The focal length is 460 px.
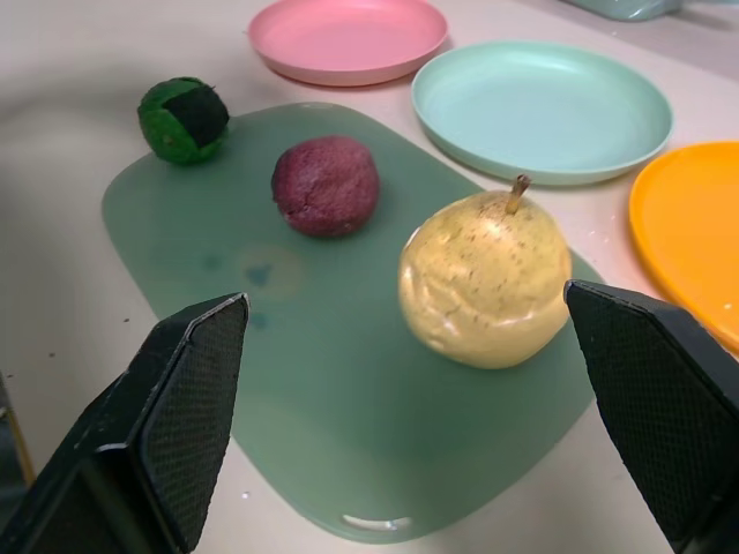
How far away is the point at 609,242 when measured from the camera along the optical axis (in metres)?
0.27

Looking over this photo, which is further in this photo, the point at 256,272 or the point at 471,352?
the point at 256,272

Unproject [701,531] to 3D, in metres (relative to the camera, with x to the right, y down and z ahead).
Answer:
(0.046, 0.035, 0.062)

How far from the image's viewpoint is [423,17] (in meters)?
0.46

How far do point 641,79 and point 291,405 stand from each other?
14.11 inches

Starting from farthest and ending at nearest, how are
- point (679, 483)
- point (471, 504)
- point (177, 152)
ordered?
point (177, 152) > point (471, 504) > point (679, 483)

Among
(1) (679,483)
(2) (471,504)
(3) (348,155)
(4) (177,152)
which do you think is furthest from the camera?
(4) (177,152)

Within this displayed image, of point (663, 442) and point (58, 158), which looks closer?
point (663, 442)

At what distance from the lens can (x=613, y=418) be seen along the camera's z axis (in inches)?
3.23

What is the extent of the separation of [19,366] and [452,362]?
0.684ft

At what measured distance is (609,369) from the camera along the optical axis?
0.273 feet

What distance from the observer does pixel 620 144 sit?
1.061ft

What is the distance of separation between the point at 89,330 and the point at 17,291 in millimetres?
57

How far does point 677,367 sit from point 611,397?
19 mm

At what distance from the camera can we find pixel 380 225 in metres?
0.28

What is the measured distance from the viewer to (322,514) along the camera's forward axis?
174 millimetres

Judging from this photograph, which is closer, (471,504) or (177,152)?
(471,504)

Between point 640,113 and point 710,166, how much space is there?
64 millimetres

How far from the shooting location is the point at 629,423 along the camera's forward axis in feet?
0.25

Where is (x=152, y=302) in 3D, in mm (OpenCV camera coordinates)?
(-113, 14, 243)

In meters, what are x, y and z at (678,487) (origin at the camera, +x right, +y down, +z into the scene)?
(0.046, 0.031, 0.066)

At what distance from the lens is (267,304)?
241mm

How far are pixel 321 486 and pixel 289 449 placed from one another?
2.1 centimetres
